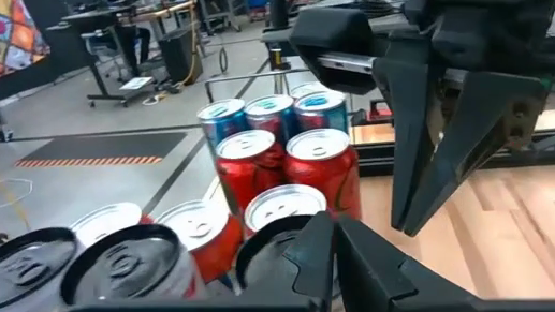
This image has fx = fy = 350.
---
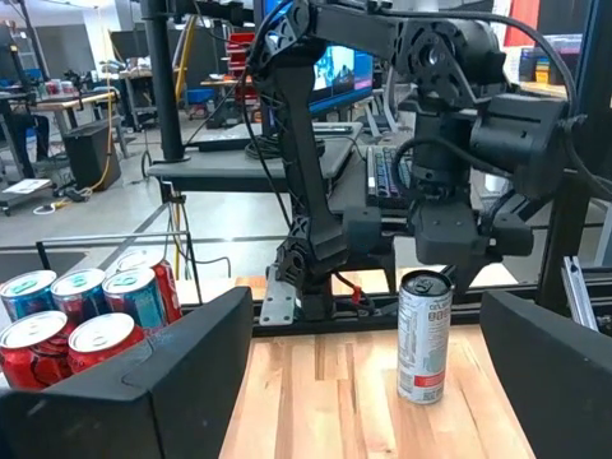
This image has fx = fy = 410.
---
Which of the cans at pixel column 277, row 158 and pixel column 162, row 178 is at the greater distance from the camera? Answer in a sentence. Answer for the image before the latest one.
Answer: Pixel column 162, row 178 is more distant.
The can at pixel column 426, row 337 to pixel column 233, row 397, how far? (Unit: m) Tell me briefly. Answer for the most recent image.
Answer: Approximately 0.381 meters.
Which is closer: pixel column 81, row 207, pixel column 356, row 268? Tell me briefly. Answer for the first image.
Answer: Pixel column 356, row 268.
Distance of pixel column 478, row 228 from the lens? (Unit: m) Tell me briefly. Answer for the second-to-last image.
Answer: Maybe 0.396 meters.
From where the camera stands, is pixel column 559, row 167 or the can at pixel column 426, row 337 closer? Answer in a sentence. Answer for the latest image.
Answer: Pixel column 559, row 167 sits closer.
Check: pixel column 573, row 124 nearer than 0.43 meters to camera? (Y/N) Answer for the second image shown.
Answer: Y
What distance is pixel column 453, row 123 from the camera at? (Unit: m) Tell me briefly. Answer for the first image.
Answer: Estimated at 0.148 meters.
